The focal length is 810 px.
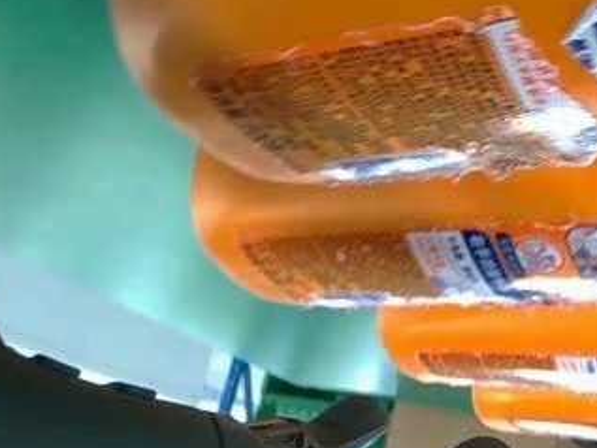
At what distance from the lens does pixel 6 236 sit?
62.3 centimetres

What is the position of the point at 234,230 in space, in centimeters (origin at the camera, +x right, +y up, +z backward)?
(-1.8, -0.2, -26.0)

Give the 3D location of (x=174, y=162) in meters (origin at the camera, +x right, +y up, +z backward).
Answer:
(-0.057, 0.029, -0.412)

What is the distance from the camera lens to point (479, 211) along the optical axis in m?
0.211

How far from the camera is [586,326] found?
295 millimetres

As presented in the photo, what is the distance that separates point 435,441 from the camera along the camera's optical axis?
806 millimetres

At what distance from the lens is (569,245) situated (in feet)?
0.670

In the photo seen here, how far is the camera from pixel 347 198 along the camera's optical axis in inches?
9.18

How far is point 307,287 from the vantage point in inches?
10.43

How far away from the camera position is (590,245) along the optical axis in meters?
0.202

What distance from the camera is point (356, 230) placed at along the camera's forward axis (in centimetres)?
23.6
